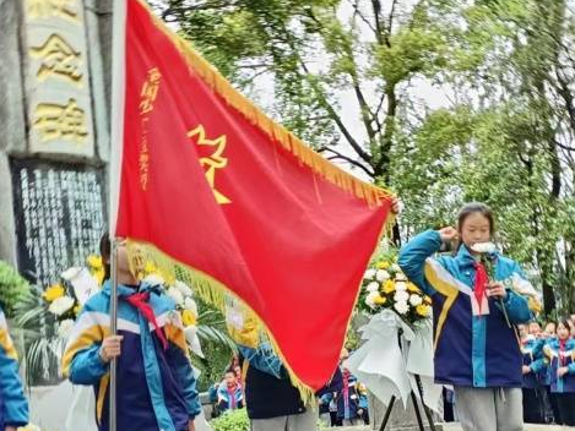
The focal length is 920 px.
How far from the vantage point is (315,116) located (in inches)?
825

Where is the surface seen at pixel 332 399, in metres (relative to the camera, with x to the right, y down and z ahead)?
(1.05, 4.28, 21.15)

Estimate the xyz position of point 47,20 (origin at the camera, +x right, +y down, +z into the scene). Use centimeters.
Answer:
(-200, -163, 801)

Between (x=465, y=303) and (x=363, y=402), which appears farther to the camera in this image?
(x=363, y=402)

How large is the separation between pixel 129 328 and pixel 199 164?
79cm

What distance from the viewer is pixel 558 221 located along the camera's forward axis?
66.2ft

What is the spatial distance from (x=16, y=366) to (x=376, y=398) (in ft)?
15.2

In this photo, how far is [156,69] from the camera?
4.09 m

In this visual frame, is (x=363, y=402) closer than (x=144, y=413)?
No

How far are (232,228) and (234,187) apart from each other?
0.21m

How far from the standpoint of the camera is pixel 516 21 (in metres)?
20.6

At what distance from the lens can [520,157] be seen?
74.5 ft

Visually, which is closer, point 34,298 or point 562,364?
point 34,298

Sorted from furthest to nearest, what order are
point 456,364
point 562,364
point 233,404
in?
point 233,404 > point 562,364 > point 456,364

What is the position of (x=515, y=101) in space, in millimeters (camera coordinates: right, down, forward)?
(5642, -2829, 22684)

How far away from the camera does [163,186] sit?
3979 mm

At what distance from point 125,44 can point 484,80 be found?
62.5 feet

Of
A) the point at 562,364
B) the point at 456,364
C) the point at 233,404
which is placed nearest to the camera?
the point at 456,364

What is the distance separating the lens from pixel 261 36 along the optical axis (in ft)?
59.2

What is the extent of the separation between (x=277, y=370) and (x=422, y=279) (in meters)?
1.27

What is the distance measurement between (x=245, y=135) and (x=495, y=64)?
61.2ft

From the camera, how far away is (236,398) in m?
19.4

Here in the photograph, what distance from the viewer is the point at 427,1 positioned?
21.2 meters
